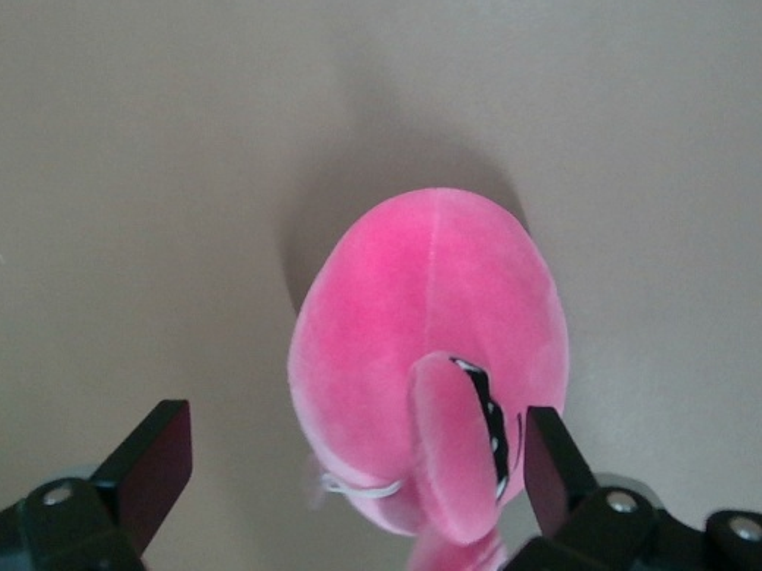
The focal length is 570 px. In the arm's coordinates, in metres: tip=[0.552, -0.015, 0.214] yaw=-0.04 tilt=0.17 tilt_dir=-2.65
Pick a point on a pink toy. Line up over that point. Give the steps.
Pink toy: pixel (430, 336)
Going straight down, the gripper lands at: (393, 349)
Gap right in the image ≈ 0.015 m
Gap up in the image ≈ 0.006 m
Image right, in the arm's axes = (cos(yaw), sin(yaw)) = (cos(-0.04), sin(-0.04)) = (0.999, -0.040)
Image up, in the arm's axes = (-sin(yaw), cos(yaw)) = (0.040, 0.999)
Move = gap right × image right + gap up × image up = 0.015 × (0.999, -0.040) + 0.006 × (0.040, 0.999) = (0.015, 0.005) m
Goal = tip + move = (0.552, -0.015) + (0.015, 0.005) = (0.567, -0.010) m
Length of the move = √(0.015² + 0.005²) = 0.016 m
Lined up before moving (within 0.02 m)? 0.016 < 0.02, so yes
